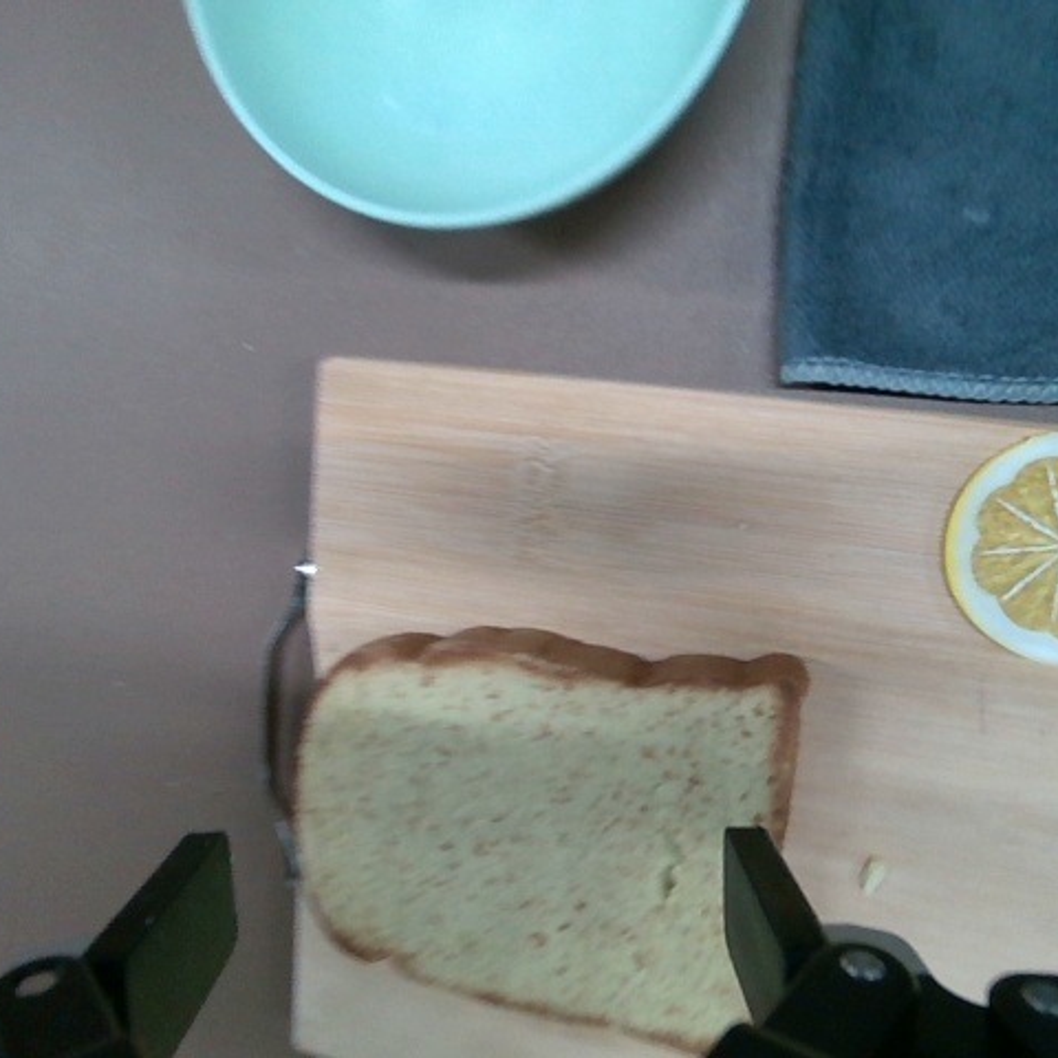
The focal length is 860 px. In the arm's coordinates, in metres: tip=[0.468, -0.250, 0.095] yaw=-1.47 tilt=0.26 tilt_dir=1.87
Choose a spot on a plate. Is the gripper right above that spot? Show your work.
Plate: at (422, 111)
Going straight down, the gripper lands at: (560, 708)
Gap right in the picture ≈ -0.039 m
Gap up in the picture ≈ 0.160 m
Picture right, in the arm's axes = (cos(yaw), sin(yaw)) = (cos(-1.47), sin(-1.47)) = (0.101, -0.995)
Picture up, in the arm's axes = (-sin(yaw), cos(yaw)) = (0.995, 0.101)
Move = gap right × picture right + gap up × picture up = -0.039 × (0.101, -0.995) + 0.160 × (0.995, 0.101) = (0.155, 0.055) m
New position = tip + move = (0.468, -0.250) + (0.155, 0.055) = (0.623, -0.195) m
Distance to move = √(0.155² + 0.055²) = 0.164 m
Lined up (within 0.02 m)? 0.164 ≥ 0.02, so no
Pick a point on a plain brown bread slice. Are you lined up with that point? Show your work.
Plain brown bread slice: at (519, 794)
Going straight down, the gripper lands at: (560, 708)
Gap right in the picture ≈ -0.013 m
Gap up in the picture ≈ -0.026 m
Picture right, in the arm's axes = (cos(yaw), sin(yaw)) = (cos(-1.47), sin(-1.47)) = (0.101, -0.995)
Picture up, in the arm's axes = (-sin(yaw), cos(yaw)) = (0.995, 0.101)
Move = gap right × picture right + gap up × picture up = -0.013 × (0.101, -0.995) + (-0.026) × (0.995, 0.101) = (-0.027, 0.010) m
New position = tip + move = (0.468, -0.250) + (-0.027, 0.010) = (0.441, -0.240) m
Distance to move = √((-0.027)² + 0.010²) = 0.029 m
Lined up (within 0.02 m)? 0.029 ≥ 0.02, so no
